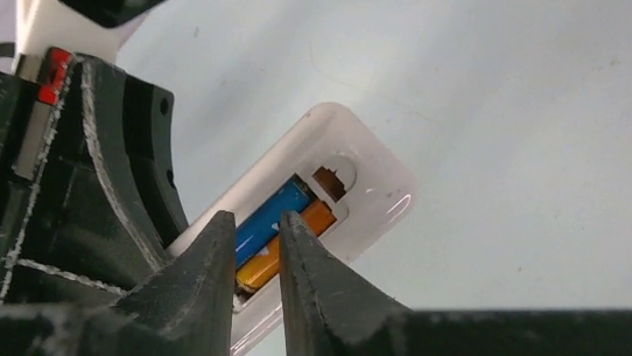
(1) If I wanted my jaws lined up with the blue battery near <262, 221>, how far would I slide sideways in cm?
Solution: 0.2 cm right to line up with the blue battery near <262, 221>.
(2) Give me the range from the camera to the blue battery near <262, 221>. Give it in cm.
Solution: The depth is 17.1 cm.
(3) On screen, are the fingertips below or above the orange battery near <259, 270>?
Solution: In the image, the fingertips are above the orange battery near <259, 270>.
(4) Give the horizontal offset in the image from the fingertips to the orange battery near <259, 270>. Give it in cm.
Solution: That's 0.1 cm right.
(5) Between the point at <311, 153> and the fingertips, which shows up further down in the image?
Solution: In the image, the fingertips appear further down.
